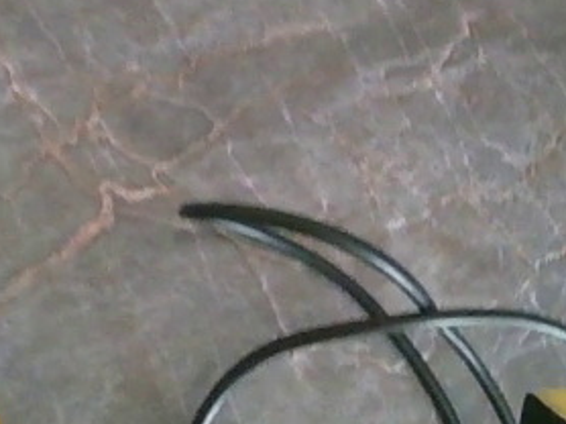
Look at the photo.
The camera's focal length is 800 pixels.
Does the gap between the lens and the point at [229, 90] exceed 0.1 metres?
yes
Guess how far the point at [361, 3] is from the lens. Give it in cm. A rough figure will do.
20
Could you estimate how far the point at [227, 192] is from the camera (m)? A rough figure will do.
0.18
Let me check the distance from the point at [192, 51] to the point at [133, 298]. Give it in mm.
57
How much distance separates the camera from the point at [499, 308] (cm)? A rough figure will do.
20
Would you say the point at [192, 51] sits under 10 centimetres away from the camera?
no
